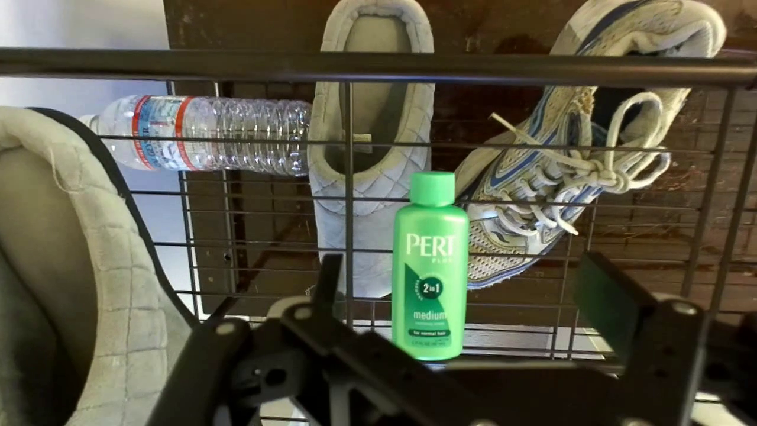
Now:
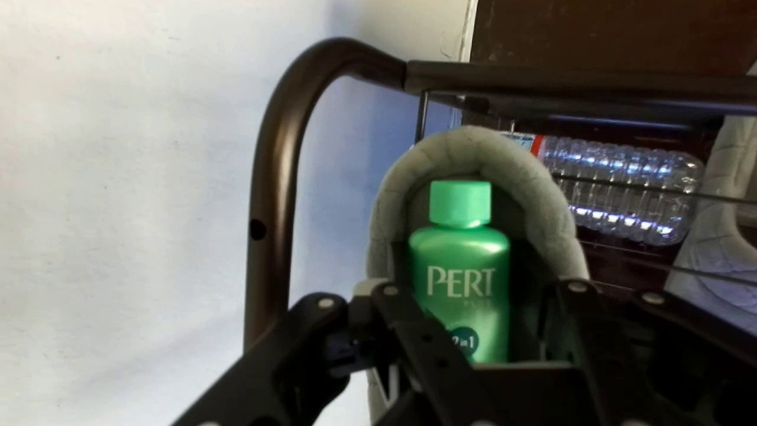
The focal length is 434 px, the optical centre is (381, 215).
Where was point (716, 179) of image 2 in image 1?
[315, 119]
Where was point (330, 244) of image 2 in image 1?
hidden
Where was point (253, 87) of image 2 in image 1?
out of view
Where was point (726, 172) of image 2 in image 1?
[319, 114]
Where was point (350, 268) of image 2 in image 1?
hidden
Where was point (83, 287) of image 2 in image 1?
out of view
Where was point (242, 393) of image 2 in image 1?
on the gripper
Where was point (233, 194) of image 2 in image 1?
out of view
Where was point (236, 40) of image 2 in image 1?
out of view
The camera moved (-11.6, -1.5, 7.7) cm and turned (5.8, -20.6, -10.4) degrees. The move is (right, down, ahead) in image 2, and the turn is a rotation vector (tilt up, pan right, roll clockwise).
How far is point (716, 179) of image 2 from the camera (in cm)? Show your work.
Match in image 1: (315, 119)
Lens distortion: small
Without the rotation = (315, 119) rotated by (-5.8, 20.6, 10.4) degrees = (487, 167)
Disparity in x = 487 - 716 = -229 px
Pixels from centre = 487 - 381 = 106 px
Depth = (focal length * move right - pixels from centre * move ahead) / disparity = (434 * (-11.6) - 106 * 7.7) / (-229) = (-5034.4 - 816.2) / (-229) = -5850.6 / (-229) = 25.5 cm
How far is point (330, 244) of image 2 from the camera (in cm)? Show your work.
Match in image 1: hidden, so can't triangulate
Estimated depth ≈ 77.1 cm
